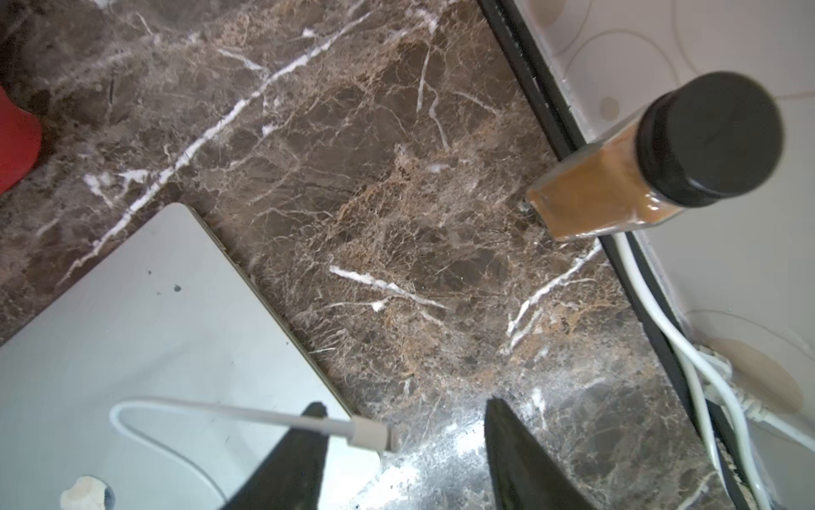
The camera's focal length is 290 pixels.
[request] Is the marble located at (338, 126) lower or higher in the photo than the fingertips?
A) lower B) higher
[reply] B)
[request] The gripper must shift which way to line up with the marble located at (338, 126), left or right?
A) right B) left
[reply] B)
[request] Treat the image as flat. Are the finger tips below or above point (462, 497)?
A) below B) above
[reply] B)
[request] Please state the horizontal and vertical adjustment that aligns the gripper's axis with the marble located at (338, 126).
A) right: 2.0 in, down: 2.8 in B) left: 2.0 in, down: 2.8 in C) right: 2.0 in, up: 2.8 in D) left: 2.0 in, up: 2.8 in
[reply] D)
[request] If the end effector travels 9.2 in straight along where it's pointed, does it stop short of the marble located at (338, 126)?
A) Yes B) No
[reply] B)
